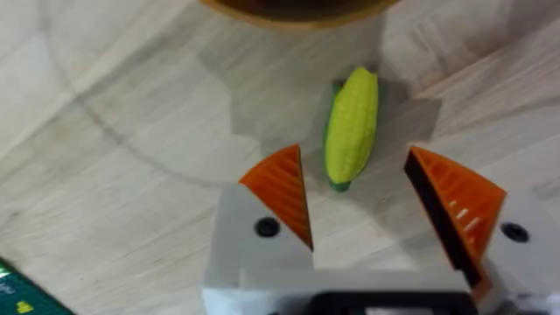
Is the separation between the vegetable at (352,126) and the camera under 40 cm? yes
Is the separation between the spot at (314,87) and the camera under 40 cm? yes
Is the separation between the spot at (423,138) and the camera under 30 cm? yes
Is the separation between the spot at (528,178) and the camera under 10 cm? no
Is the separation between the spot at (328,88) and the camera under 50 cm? yes
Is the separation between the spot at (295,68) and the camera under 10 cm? no
